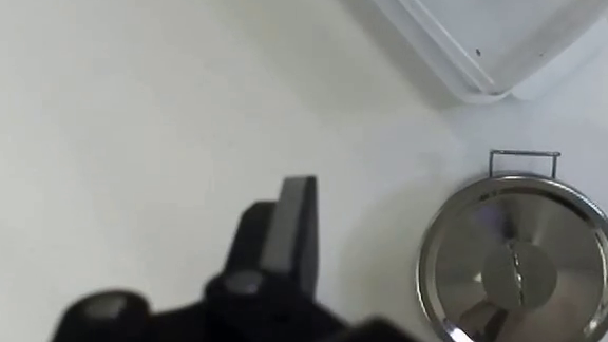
lid pixel	(520, 274)
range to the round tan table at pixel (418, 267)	no round tan table in this image
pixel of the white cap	not in this picture
